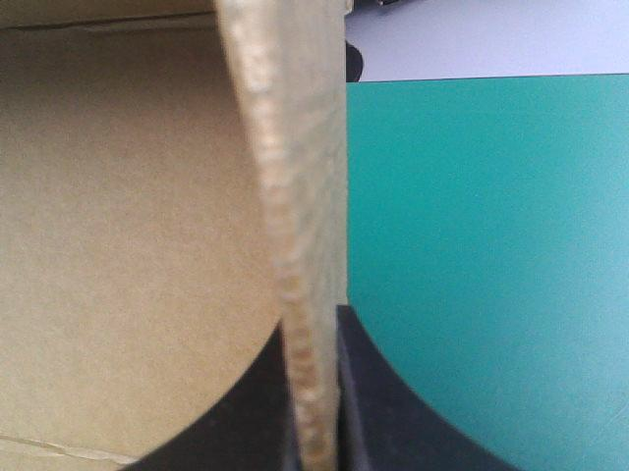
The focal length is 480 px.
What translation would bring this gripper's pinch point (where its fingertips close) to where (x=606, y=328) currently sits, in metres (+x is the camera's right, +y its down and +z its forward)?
(0.227, 0.058, 0.259)

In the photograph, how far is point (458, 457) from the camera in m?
0.062

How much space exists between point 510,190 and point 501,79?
0.158 meters

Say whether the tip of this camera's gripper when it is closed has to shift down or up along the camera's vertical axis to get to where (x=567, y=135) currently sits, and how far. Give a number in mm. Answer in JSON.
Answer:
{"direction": "up", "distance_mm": 109}

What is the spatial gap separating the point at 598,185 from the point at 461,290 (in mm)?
155

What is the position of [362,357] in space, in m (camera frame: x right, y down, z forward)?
(0.009, 0.027, 0.092)

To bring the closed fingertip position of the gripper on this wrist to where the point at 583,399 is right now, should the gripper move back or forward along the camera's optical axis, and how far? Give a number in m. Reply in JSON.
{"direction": "forward", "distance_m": 0.241}

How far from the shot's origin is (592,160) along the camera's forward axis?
0.462 metres

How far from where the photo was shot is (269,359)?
3.58 inches

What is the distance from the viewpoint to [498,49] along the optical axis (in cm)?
60.6

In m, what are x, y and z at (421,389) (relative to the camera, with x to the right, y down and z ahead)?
(0.094, 0.155, 0.428)

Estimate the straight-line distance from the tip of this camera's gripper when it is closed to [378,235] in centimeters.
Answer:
40.7

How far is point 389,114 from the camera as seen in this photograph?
56.4 centimetres

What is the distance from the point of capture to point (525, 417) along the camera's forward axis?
14.86 inches

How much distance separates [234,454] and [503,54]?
62.8 centimetres

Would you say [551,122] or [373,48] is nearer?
[551,122]

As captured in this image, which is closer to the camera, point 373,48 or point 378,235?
point 378,235

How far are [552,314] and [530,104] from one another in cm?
24.2

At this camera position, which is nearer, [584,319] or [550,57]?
[584,319]

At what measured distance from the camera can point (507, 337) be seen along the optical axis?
416mm

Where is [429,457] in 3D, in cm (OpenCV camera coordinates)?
(1.5, 3.1, 6.2)

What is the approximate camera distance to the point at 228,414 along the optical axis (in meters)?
0.073

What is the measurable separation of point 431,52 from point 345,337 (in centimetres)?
64.2

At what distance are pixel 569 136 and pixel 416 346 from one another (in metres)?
0.259

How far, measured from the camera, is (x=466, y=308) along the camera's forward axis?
44.8cm
